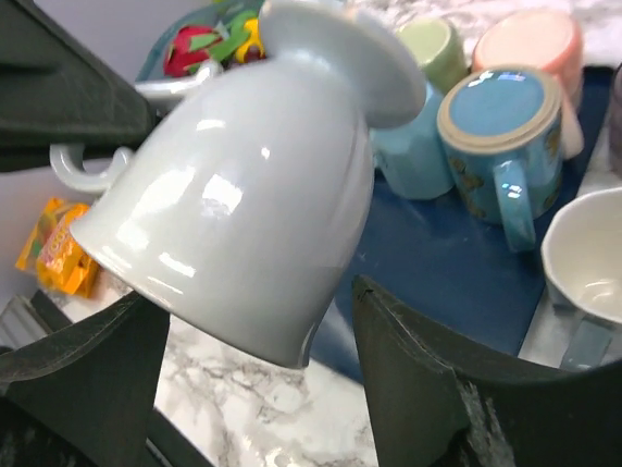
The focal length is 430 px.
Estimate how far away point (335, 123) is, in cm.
11.9
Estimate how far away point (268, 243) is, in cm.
10.7
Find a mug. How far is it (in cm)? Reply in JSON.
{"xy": [499, 119], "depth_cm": 30.6}
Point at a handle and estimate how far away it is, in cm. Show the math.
Pixel: (509, 174)
Edges: (499, 208), (529, 204)
Size in the image = √((529 − 499)² + (208 − 204)²) = 30 px
Actual size ≈ 2.0 cm
Distance from the camera = focal length × actual size / size in the image = 430 × 2.0 / 30 = 28.7 cm
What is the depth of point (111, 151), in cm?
15.0
